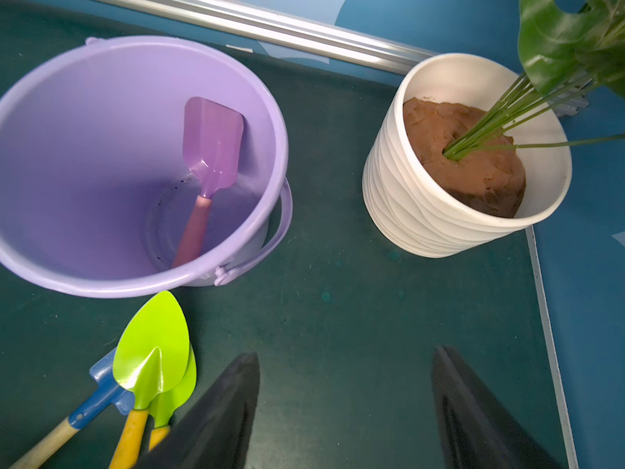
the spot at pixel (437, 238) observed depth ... 28.6 cm.
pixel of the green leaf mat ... Can't see any green leaf mat.
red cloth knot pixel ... Not in the image.
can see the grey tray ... No.
